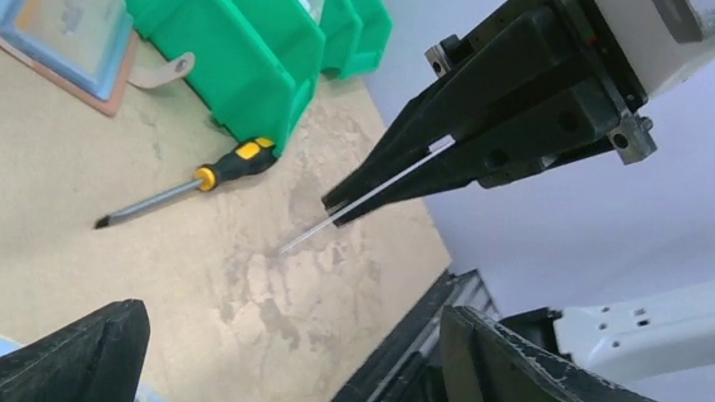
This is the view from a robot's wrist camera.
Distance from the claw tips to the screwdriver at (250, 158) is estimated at 12.0 in.
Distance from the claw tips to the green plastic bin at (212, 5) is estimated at 12.7 in.
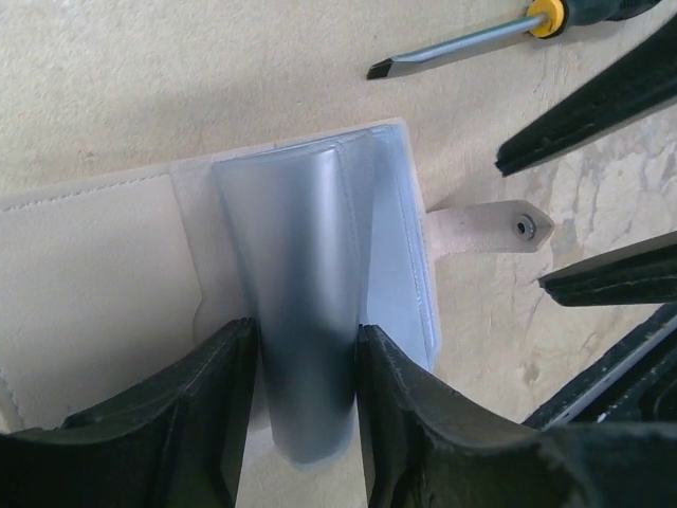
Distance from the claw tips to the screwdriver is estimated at 7.1 in.
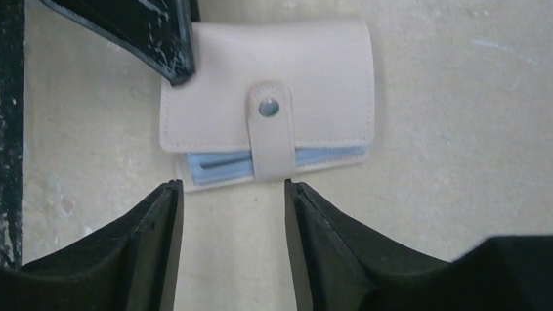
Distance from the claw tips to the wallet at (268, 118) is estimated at 2.1 in.
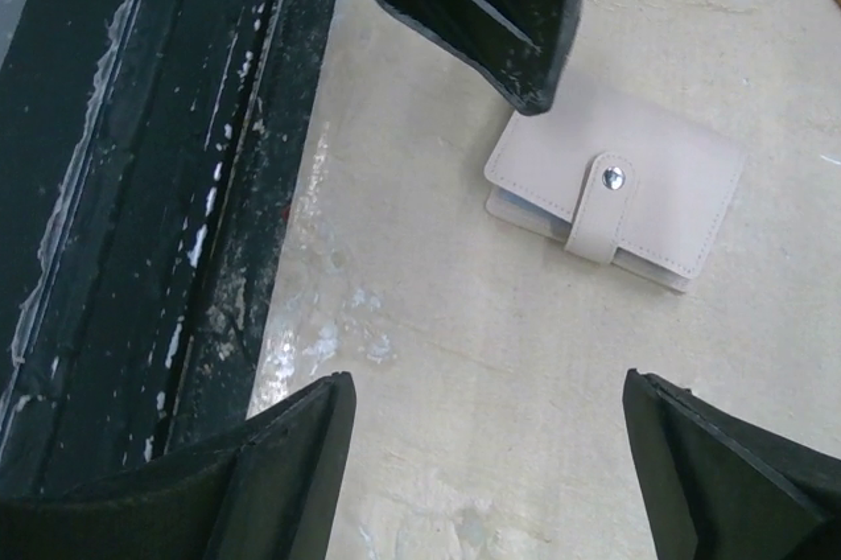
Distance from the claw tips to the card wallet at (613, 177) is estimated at 5.1 in.
